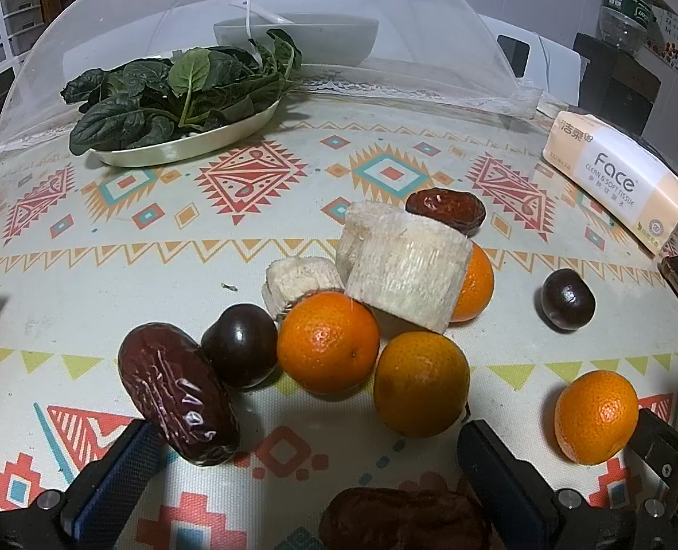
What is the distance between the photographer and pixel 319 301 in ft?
0.351

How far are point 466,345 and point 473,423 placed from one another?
4.4 cm

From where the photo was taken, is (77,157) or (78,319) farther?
(77,157)

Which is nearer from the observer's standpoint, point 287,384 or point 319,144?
point 287,384

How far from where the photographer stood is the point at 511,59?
426mm

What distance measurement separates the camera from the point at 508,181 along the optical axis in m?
0.238

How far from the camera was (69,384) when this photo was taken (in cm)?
10.9

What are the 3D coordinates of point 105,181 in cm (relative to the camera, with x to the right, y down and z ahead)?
(-17.0, -7.6, 21.5)

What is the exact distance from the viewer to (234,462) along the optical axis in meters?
0.099

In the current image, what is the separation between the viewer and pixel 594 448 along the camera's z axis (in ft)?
0.277

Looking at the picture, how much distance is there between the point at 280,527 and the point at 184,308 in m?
0.097

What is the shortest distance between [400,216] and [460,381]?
52mm

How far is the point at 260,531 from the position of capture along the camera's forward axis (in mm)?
84

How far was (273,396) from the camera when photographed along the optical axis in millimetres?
117

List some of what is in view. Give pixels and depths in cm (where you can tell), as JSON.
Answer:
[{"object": "mesh food cover", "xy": [253, 19]}, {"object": "dark plum", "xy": [239, 353], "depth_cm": 10.3}, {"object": "lone tangerine", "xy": [596, 416], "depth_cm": 8.6}, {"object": "large date", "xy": [176, 393], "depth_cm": 8.4}]

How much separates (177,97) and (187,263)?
14.9 centimetres

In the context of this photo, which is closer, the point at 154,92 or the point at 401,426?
the point at 401,426

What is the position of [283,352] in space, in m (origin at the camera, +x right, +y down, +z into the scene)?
(-0.017, 0.023, 0.103)
